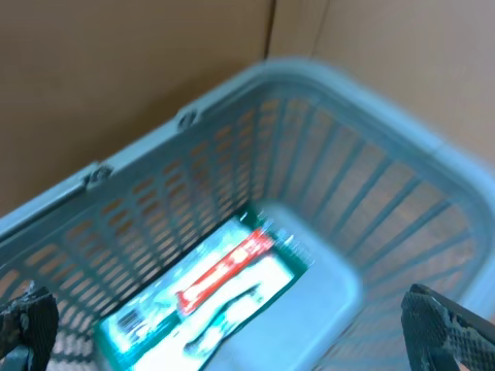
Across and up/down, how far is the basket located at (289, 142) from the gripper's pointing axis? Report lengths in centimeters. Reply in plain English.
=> The alignment correction needed for the basket located at (289, 142) in the gripper's own frame is 7 cm right and 7 cm down.
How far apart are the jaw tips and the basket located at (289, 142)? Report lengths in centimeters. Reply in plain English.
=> The distance from the fingertips to the basket is 36 cm.
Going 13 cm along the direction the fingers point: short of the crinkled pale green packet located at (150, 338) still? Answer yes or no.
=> yes
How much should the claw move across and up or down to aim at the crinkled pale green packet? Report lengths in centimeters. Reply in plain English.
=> To aim the arm at the crinkled pale green packet, jog it 10 cm left and 29 cm down.
